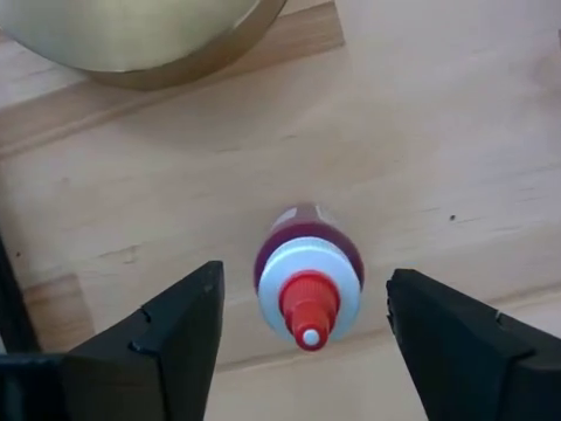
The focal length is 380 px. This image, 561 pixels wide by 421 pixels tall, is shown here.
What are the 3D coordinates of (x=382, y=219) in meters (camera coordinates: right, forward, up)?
(0.052, 0.192, -0.005)

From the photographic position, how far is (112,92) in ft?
0.63

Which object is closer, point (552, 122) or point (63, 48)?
point (63, 48)

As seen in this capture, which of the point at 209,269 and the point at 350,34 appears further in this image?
the point at 350,34

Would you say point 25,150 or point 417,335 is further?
point 25,150

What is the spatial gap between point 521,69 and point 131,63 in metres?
0.18

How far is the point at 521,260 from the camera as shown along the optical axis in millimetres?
190

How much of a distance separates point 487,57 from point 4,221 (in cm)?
26.4

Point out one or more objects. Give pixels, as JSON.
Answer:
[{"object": "red food coloring bottle", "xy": [306, 275]}]

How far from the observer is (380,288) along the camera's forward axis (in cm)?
19.5

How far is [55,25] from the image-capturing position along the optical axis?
6.38 inches

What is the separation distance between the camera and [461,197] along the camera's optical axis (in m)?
0.19

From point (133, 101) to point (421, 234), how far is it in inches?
6.35

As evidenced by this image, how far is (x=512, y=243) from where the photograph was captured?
19.0 centimetres

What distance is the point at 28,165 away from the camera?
0.652 ft

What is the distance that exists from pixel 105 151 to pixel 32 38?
0.06 m

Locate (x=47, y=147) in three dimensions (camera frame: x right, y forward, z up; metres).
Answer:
(-0.123, 0.197, 0.033)

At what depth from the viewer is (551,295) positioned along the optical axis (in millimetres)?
191
